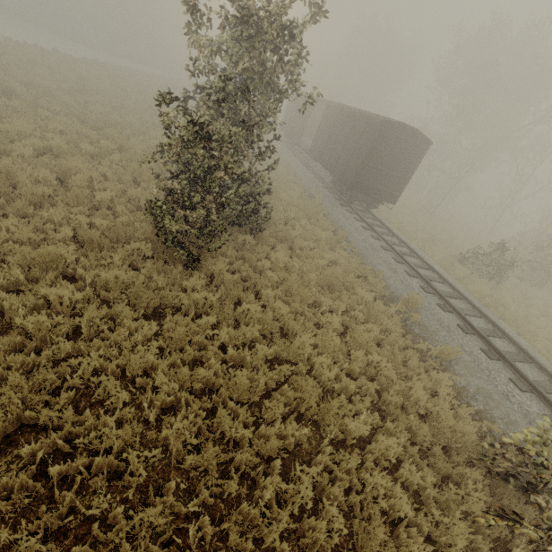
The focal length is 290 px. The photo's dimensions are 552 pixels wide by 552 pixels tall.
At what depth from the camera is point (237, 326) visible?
22.5ft

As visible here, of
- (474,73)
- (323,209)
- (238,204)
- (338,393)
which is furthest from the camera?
(474,73)

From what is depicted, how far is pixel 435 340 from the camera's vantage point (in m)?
8.68

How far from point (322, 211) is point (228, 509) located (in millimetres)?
14085

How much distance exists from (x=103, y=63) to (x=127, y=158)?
1296 inches

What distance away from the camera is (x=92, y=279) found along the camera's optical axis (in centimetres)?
618

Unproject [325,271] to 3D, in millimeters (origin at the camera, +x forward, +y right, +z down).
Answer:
(10156, 1761, -140)

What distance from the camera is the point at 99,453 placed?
3.92m

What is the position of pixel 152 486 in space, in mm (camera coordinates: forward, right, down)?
(3834, -1665, 2840)

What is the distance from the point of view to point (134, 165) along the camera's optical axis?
11.6m

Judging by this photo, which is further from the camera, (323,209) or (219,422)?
(323,209)

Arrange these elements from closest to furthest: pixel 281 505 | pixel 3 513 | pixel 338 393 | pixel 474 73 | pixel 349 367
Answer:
pixel 3 513, pixel 281 505, pixel 338 393, pixel 349 367, pixel 474 73

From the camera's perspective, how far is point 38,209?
757 centimetres

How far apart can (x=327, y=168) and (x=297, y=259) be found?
11220 millimetres

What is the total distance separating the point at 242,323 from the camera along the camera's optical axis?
656cm

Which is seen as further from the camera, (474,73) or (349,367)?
(474,73)

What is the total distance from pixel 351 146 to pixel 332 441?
1570cm

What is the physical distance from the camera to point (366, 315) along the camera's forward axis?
28.5ft

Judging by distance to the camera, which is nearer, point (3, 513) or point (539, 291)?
point (3, 513)

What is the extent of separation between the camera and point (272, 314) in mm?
7382

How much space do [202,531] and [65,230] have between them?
6.81 metres

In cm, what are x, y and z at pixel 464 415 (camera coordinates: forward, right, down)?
(642, 424, 314)
